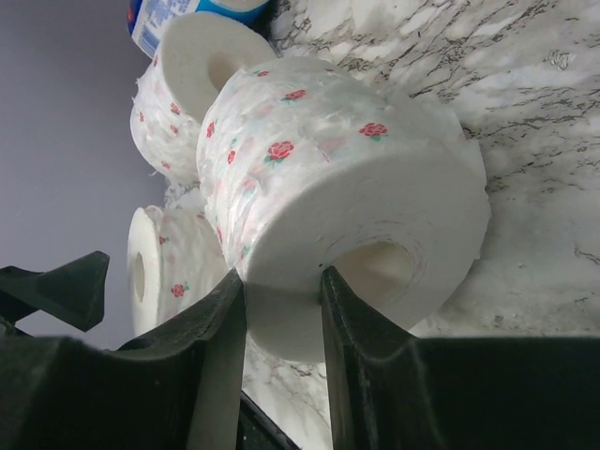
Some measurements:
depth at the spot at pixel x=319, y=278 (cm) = 13.5
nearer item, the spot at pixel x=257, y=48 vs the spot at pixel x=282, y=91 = spot at pixel x=282, y=91
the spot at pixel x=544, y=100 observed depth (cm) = 15.6
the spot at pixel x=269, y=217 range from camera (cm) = 11.7
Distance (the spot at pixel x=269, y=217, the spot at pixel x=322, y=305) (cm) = 4.3
